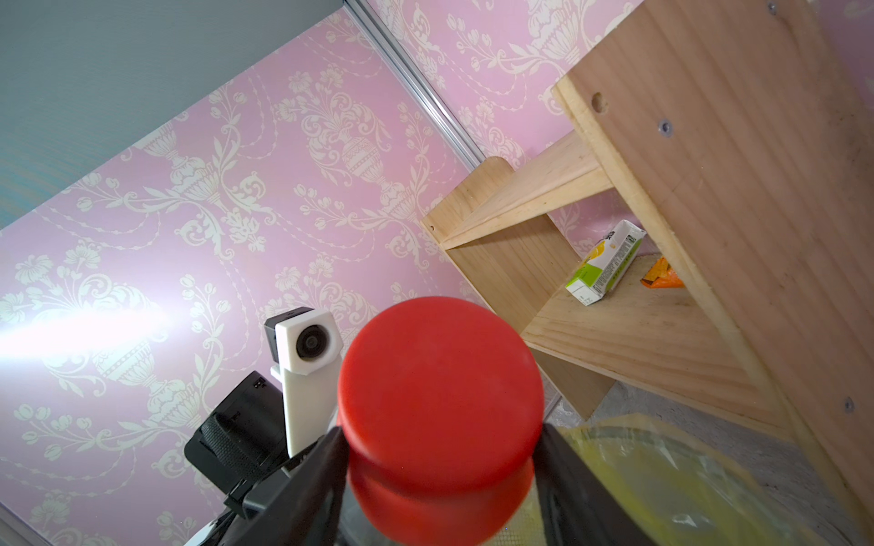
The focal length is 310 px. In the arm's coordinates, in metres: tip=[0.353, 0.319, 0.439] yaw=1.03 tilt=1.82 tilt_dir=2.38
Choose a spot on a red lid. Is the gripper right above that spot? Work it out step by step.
Red lid: at (439, 392)
Where the gripper would land: (439, 442)
Offset right in the image ≈ 0.013 m
Offset up in the image ≈ -0.011 m, ignoring height (the point only appears above the landing spot because of the viewpoint)
Image right, in the arm's axes = (cos(yaw), sin(yaw)) = (cos(1.03), sin(1.03)) = (0.515, 0.857)
Image up, in the arm's axes = (-sin(yaw), cos(yaw)) = (-0.857, 0.515)
Move = offset right * image right + offset up * image up = 0.013 * (0.515, 0.857) + (-0.011) * (-0.857, 0.515) = (0.016, 0.005) m
New position = tip + move = (0.353, 0.319) + (0.016, 0.005) = (0.369, 0.324) m
Distance to move = sqrt(0.016^2 + 0.005^2) = 0.017 m
Lined up (within 0.02 m)? 0.017 < 0.02, so yes
